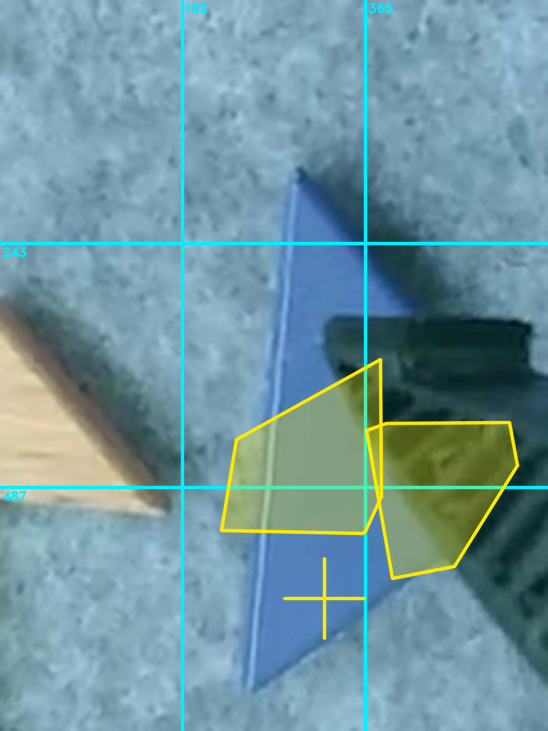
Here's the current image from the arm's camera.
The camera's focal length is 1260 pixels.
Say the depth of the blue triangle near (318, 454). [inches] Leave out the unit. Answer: 6.2
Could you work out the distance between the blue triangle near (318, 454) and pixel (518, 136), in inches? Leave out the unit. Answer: 1.8
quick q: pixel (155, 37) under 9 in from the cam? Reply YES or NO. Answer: YES
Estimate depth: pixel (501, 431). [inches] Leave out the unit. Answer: 3.7
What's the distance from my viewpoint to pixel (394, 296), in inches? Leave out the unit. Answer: 6.1
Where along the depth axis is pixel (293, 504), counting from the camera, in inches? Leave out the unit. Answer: 6.3
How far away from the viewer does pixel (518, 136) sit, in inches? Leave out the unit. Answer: 6.3
